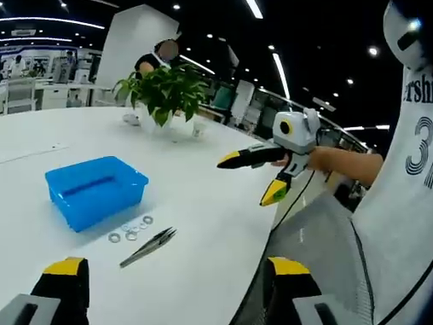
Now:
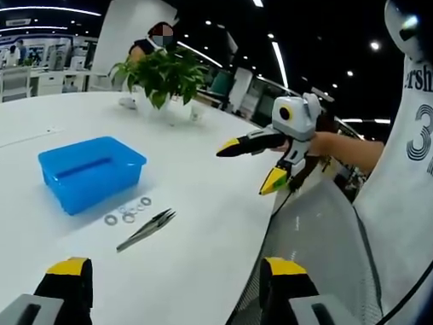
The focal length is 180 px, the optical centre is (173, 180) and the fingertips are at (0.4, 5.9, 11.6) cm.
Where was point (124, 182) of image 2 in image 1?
[127, 201]
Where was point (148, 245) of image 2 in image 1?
[150, 262]
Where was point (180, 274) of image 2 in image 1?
[180, 288]
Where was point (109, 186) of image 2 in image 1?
[113, 204]
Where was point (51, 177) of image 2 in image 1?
[57, 195]
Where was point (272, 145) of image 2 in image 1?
[272, 159]
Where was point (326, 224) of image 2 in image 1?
[324, 238]
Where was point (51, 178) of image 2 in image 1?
[57, 196]
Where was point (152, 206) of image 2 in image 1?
[154, 224]
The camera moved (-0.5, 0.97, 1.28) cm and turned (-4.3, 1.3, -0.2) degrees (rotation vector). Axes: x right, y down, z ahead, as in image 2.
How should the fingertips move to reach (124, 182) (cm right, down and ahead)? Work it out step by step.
In image 1: (127, 201)
Lens distortion: small
Corrected for the turn = (127, 201) rotated by (4.3, -1.3, 0.2) degrees = (123, 187)
Shift in y = 187 - 182 = 5 px, too small to triangulate
Depth ≈ 30.4 cm
Right of the camera ≈ -8.6 cm
Down from the camera ≈ 0.5 cm
Offset = (right, down, depth) - fingertips = (-8.6, 0.5, 30.4) - (0.4, 5.9, 11.6) = (-9.0, -5.4, 18.8) cm
Between the fingers? no
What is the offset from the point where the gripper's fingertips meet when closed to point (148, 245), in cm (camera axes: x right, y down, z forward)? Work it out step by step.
In image 1: (150, 262)
Lens distortion: small
Corrected for the turn = (150, 262) rotated by (4.3, -1.3, 0.2) degrees = (146, 246)
Shift in x = 146 - 148 = -2 px, too small to triangulate
Depth ≈ 23.5 cm
Right of the camera ≈ -3.5 cm
Down from the camera ≈ 9.0 cm
Offset = (right, down, depth) - fingertips = (-3.5, 9.0, 23.5) - (0.4, 5.9, 11.6) = (-3.9, 3.1, 11.9) cm
Between the fingers? no
